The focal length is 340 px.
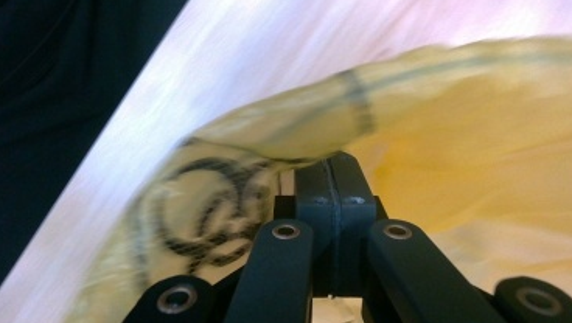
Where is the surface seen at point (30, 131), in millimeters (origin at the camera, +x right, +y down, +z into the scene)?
(-246, -29, 329)

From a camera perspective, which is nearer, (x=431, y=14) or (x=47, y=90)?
(x=431, y=14)

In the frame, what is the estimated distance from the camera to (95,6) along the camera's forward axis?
0.313m

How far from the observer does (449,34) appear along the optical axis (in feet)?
0.696

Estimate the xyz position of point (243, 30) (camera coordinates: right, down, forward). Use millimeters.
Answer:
(-28, -87, 222)

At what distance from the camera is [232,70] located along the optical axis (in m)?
0.222

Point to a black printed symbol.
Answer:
(199,210)

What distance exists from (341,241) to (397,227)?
15 millimetres

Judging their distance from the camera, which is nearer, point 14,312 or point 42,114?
point 14,312

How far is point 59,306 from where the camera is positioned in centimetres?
23.3

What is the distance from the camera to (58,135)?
33.8 centimetres

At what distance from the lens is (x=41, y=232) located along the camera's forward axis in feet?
0.765

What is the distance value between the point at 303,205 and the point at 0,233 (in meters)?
0.399

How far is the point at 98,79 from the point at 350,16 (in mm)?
252

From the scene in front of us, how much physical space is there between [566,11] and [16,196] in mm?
486

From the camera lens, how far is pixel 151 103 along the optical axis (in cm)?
22.7

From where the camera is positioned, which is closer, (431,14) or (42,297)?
(431,14)

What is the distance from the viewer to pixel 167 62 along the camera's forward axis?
22.6 centimetres
